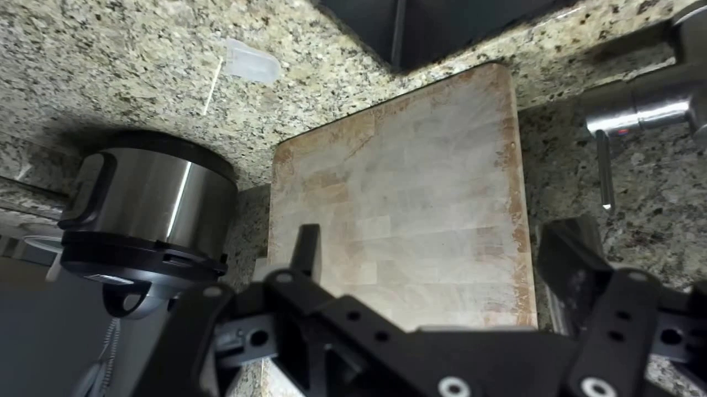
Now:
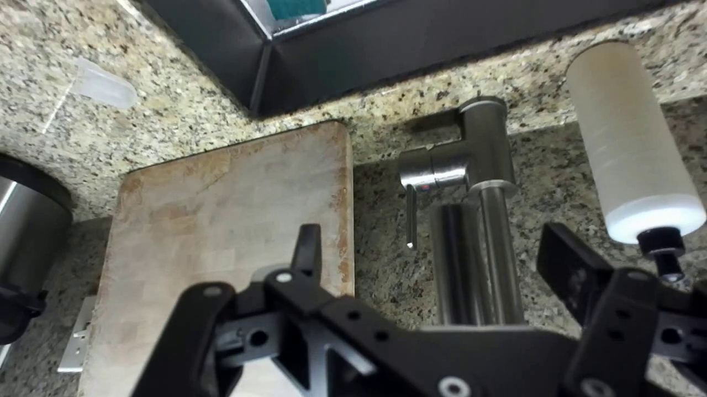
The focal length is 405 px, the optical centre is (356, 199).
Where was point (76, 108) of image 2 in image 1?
[229, 88]
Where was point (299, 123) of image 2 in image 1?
[449, 72]
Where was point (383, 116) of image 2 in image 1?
[557, 47]
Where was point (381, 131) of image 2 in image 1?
[552, 66]
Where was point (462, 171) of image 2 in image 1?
[683, 105]
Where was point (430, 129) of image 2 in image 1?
[622, 54]
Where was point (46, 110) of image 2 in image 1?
[205, 94]
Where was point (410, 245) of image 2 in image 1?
[607, 205]
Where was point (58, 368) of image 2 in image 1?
hidden
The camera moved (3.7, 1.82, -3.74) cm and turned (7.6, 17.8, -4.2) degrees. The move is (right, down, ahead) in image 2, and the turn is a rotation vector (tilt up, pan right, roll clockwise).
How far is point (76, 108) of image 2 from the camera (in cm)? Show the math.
Match in image 1: (229, 88)
Lens distortion: small
Corrected for the turn = (229, 88) rotated by (-7.6, -17.8, 4.2) degrees = (86, 116)
Shift in x = 86 - 76 = 10 px
Pixels from centre = 86 - 356 = -270 px
Depth = (focal length × move right - pixels from centre × move ahead) / shift = (405 × 3.7 - (-270) × (-3.74)) / 10 = (1498.5 - 1009.8) / 10 = 488.7 / 10 = 48.9 cm
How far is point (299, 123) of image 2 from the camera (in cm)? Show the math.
Match in image 1: (449, 72)
Lens distortion: small
Corrected for the turn = (449, 72) rotated by (-7.6, -17.8, 4.2) degrees = (327, 134)
Shift in x = 327 - 299 = 28 px
Pixels from centre = 327 - 356 = -29 px
Depth = (focal length × move right - pixels from centre × move ahead) / shift = (405 × 3.7 - (-29) × (-3.74)) / 28 = (1498.5 - 108.46) / 28 = 1390.04 / 28 = 49.6 cm
